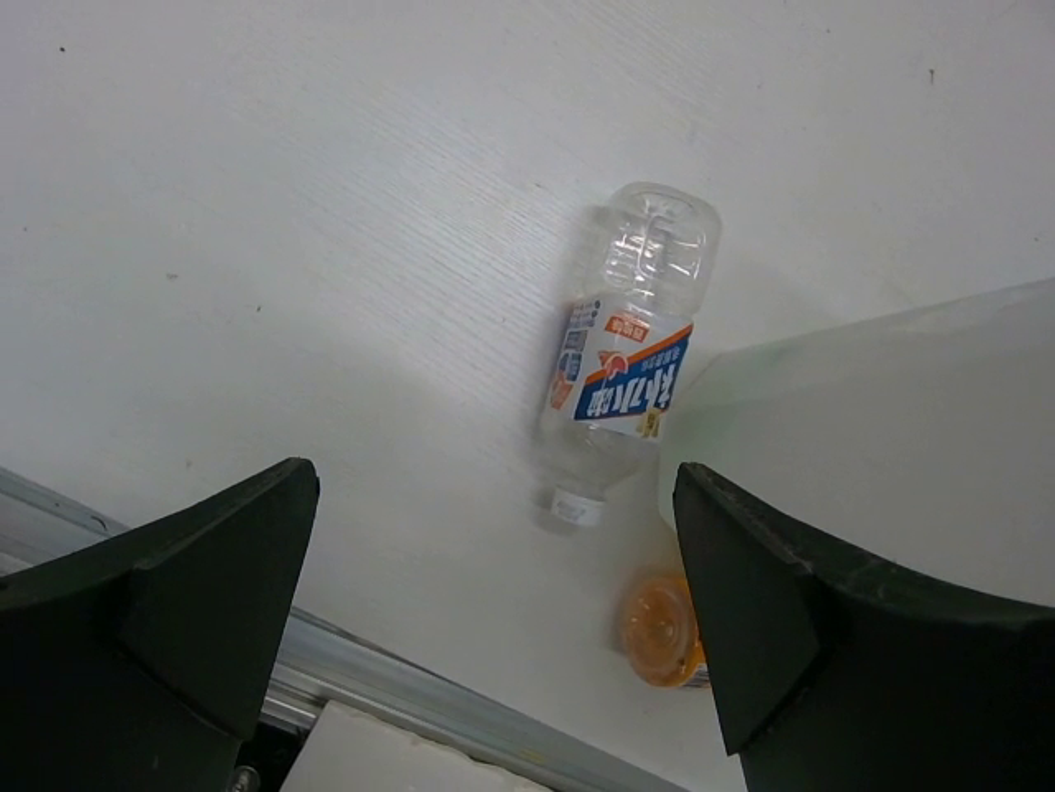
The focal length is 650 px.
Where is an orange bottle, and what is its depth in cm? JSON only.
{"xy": [656, 619], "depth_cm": 39.1}
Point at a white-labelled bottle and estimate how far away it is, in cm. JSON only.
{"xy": [623, 342], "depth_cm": 34.8}
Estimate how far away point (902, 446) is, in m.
0.227
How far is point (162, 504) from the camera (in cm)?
36.1
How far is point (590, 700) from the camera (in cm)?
42.5
